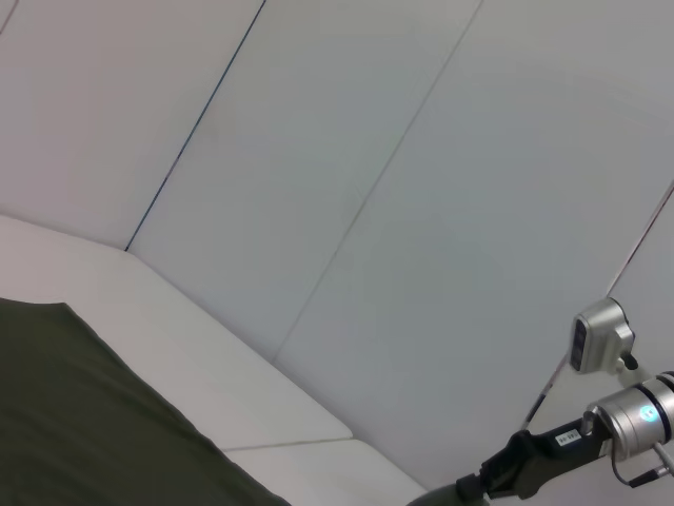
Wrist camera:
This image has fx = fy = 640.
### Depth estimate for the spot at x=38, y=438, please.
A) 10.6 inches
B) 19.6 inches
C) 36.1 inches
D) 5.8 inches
B

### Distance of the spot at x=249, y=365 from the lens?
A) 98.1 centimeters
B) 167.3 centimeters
A

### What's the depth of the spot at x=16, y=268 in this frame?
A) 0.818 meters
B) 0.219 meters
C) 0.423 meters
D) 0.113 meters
A

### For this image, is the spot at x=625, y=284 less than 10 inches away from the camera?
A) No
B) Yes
A

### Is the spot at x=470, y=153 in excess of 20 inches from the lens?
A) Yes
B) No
A

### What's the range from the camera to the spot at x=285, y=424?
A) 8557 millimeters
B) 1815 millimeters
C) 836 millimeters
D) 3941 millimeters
C

